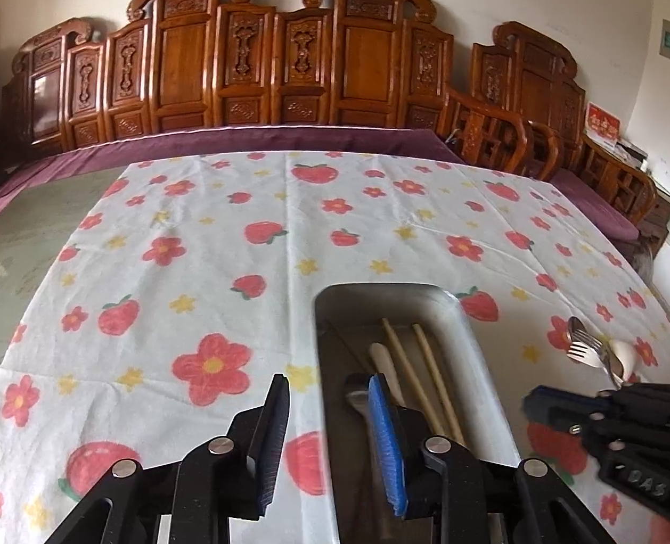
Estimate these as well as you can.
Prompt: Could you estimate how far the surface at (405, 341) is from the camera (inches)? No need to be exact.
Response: About 11 in from the camera.

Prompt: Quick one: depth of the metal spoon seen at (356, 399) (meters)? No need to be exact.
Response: Approximately 0.24 m.

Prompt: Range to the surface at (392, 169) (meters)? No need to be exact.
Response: Looks like 0.59 m.

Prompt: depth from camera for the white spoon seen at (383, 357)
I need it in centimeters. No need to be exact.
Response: Somewhere near 26 cm.

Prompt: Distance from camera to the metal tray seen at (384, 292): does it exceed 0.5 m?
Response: no

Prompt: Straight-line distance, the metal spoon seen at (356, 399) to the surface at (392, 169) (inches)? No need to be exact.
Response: ~18 in

